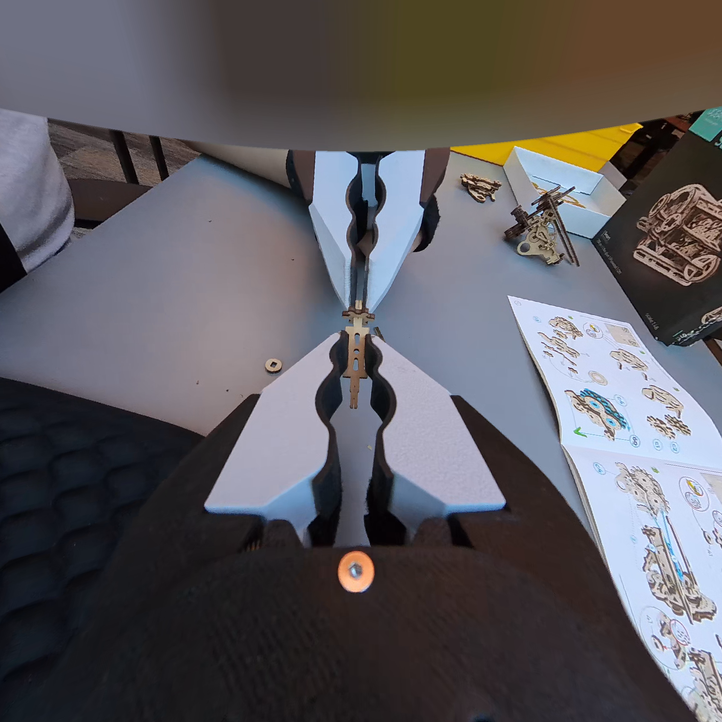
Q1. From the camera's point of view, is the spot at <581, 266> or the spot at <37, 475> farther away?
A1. the spot at <581, 266>

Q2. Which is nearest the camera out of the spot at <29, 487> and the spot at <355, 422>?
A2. The spot at <29, 487> is the nearer one.

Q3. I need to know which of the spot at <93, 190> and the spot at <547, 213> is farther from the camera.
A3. The spot at <93, 190>, it's more distant.

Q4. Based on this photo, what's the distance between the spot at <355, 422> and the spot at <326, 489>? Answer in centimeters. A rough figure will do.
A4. It comes to 11 cm.

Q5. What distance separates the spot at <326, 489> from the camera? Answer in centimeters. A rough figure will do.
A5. 7 cm or so.

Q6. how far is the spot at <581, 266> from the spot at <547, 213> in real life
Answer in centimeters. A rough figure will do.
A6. 10 cm or so.

